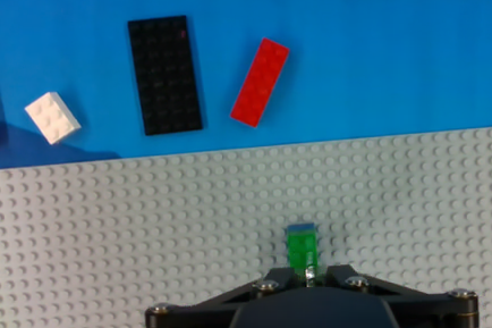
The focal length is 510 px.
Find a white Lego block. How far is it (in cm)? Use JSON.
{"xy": [49, 114], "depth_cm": 27.7}
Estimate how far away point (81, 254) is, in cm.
29.7
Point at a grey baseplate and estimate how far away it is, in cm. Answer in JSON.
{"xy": [90, 240], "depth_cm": 29.5}
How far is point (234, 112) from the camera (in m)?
0.281
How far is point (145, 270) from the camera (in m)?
0.297
